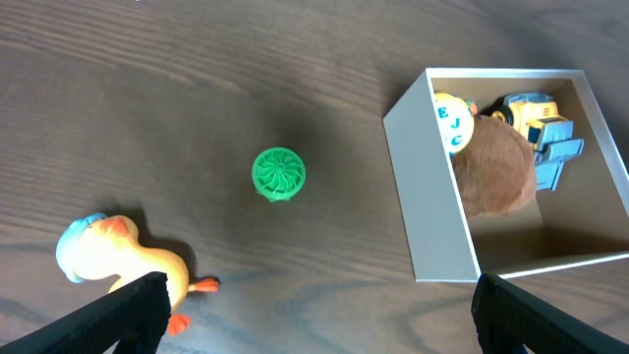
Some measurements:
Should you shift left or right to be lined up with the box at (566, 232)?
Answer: Right!
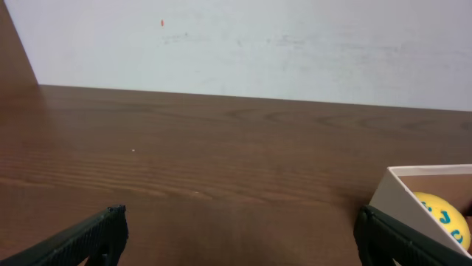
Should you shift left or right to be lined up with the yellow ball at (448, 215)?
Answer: Right!
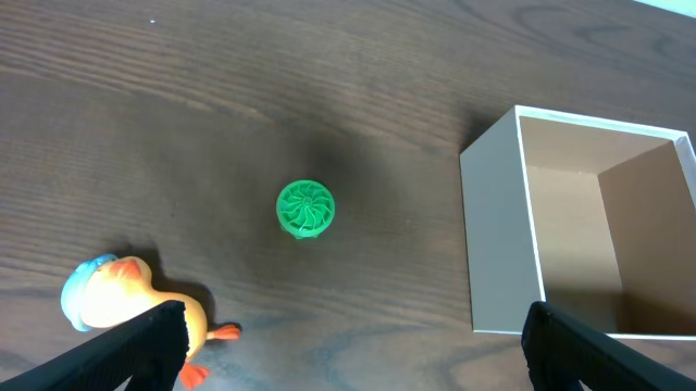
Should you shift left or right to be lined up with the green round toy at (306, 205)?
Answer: Left!
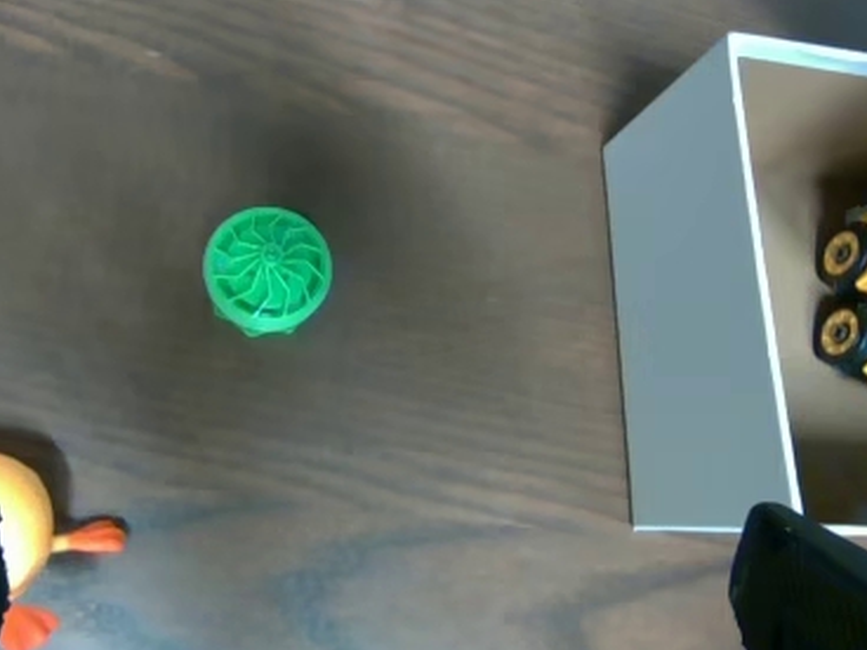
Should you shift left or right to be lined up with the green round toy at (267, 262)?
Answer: Left!
